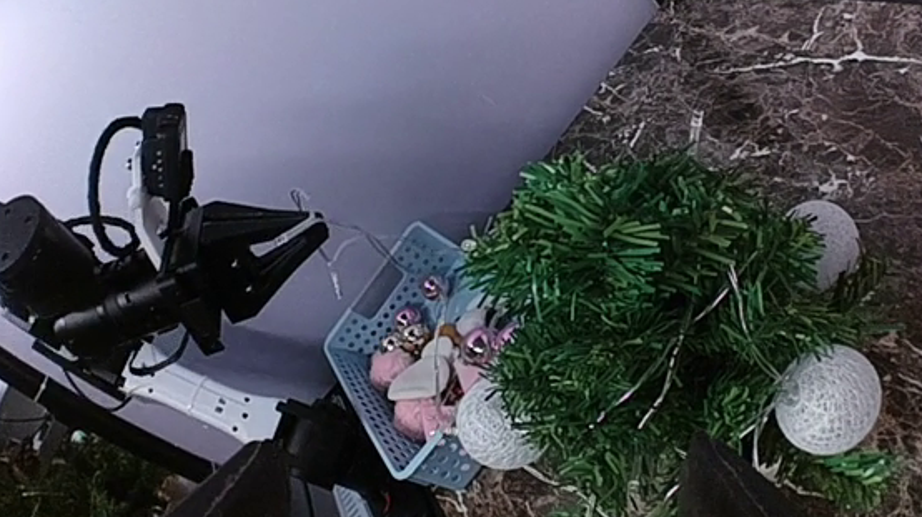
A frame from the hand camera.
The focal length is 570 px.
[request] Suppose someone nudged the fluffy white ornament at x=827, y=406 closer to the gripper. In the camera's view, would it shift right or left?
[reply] left
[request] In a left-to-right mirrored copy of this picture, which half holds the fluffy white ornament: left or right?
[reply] left
